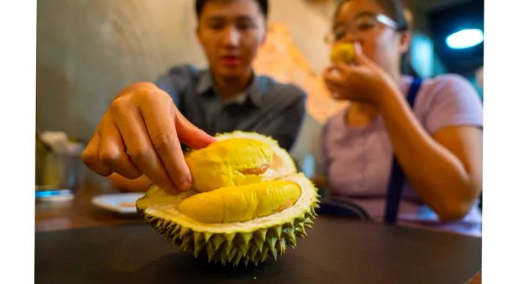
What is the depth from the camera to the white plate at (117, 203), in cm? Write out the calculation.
Opposite edges: (91, 198), (140, 198)
True size across the view ≈ 9.0 cm
Size in pixels = 140 − 91 = 49 px
Focal length ≈ 360 px
Depth = focal length × true size / size in pixels = 360 × 9.0 / 49 = 66.1 cm
